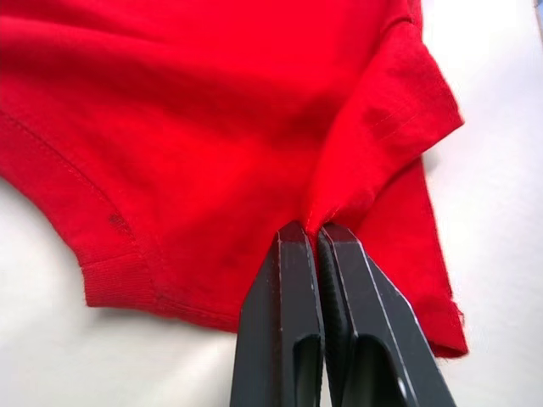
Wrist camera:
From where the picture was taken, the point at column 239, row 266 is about 10.1 cm away.
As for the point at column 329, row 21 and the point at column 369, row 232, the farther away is the point at column 329, row 21.
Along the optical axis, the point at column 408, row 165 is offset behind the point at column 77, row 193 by 2.9 cm.
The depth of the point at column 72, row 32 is 11.1 cm.
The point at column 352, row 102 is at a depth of 11.9 cm.
